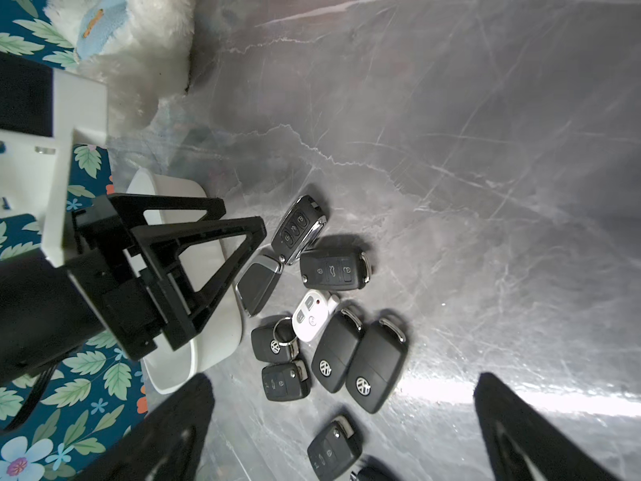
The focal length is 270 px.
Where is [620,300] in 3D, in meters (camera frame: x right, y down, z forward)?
(0.145, 0.027, 0.124)

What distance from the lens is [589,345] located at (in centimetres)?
13.2

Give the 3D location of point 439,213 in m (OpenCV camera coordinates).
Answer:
(0.079, -0.017, 0.174)

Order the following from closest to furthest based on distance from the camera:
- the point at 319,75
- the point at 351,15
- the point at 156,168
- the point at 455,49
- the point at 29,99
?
1. the point at 29,99
2. the point at 455,49
3. the point at 351,15
4. the point at 319,75
5. the point at 156,168

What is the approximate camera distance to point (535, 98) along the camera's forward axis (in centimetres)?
13.8

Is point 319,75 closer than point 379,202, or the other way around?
point 379,202

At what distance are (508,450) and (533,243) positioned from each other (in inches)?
4.21

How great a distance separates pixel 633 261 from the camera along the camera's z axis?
0.120 metres

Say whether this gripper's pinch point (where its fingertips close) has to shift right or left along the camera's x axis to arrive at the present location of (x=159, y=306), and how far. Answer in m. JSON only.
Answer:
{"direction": "left", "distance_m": 0.093}

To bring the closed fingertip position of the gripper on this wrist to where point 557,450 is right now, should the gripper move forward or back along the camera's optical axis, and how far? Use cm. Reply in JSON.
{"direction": "back", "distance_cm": 3.6}

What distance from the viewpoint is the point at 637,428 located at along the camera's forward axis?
0.123m

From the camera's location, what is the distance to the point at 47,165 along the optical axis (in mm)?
140

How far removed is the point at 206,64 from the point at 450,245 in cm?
35.5

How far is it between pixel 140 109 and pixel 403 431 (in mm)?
360

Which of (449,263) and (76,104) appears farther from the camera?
(449,263)

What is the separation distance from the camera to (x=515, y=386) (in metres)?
0.154

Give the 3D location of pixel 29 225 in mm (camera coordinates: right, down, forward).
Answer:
(-599, -30, 583)

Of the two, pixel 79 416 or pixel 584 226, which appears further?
pixel 79 416

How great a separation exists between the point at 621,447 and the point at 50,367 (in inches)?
11.29

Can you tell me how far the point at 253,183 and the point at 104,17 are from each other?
10.24 inches

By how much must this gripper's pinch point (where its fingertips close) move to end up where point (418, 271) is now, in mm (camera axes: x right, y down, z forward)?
(64, -28, 91)

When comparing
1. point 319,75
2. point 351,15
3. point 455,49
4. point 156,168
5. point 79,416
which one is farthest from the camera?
point 79,416

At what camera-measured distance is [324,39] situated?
0.224 m

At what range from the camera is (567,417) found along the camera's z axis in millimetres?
140

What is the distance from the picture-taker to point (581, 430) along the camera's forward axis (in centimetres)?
13.6

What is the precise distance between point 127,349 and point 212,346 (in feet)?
0.521

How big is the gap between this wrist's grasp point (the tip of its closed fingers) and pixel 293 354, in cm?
18.0
